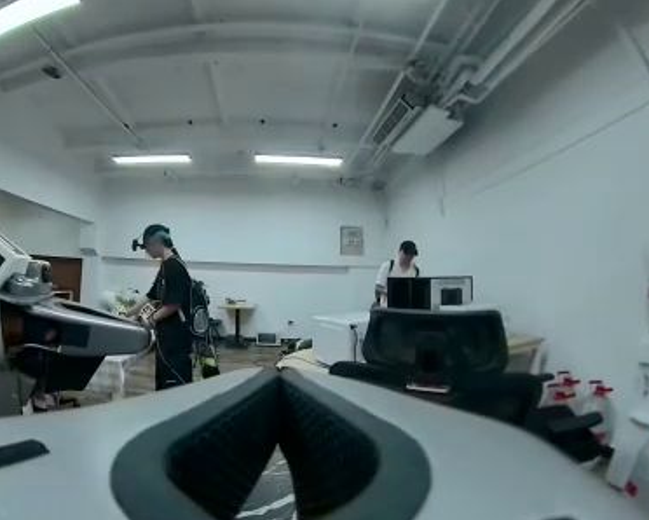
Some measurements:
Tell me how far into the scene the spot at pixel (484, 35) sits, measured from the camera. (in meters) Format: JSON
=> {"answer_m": 1.759}
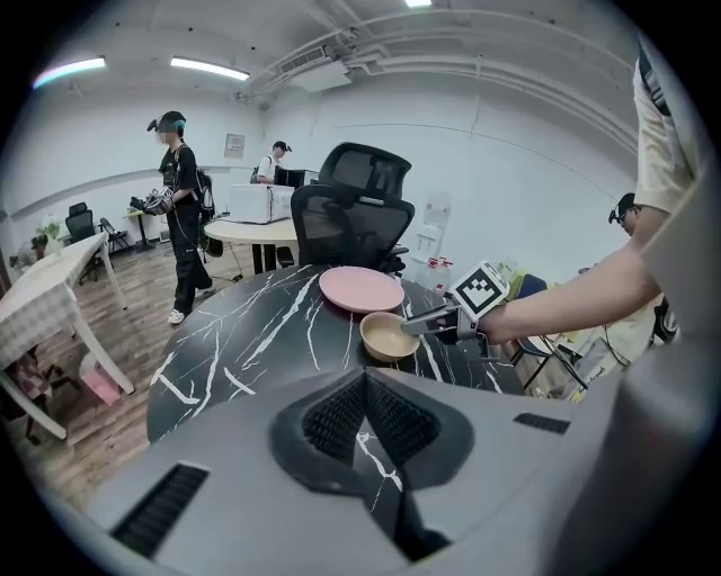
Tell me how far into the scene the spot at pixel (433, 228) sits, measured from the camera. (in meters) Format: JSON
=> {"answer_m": 1.851}
